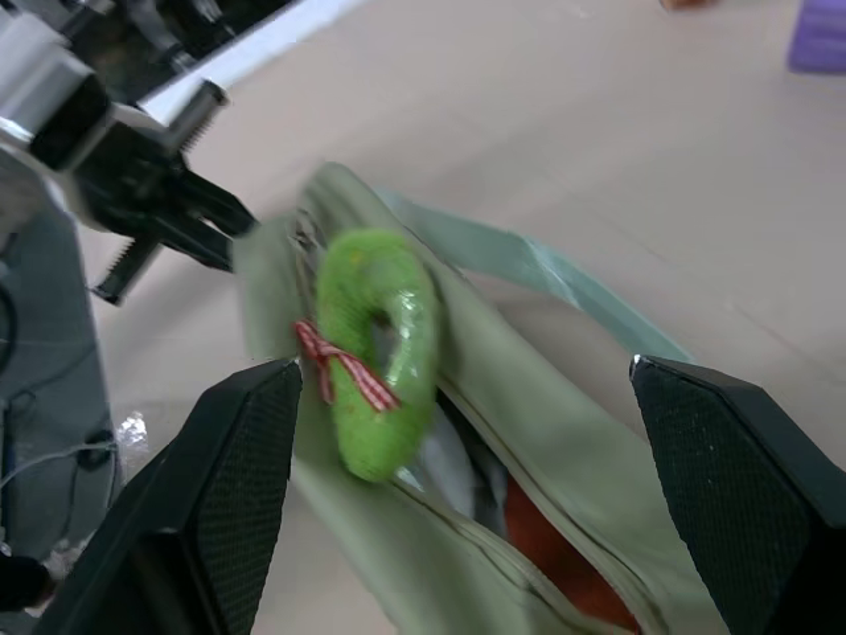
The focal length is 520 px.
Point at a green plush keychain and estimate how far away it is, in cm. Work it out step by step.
Position in the image: (374, 283)
Edge pixels: (377, 229), (377, 480)
Apparent span = 480 − 229 = 251 px
Actual span ≈ 8.5 cm
Depth = focal length × actual span ÷ apparent span = 520 × 8.5 ÷ 251 = 17.6 cm
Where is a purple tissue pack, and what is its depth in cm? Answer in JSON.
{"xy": [817, 52], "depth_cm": 37.0}
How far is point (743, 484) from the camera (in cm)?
6.8
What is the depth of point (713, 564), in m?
0.075
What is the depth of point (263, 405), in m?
0.080
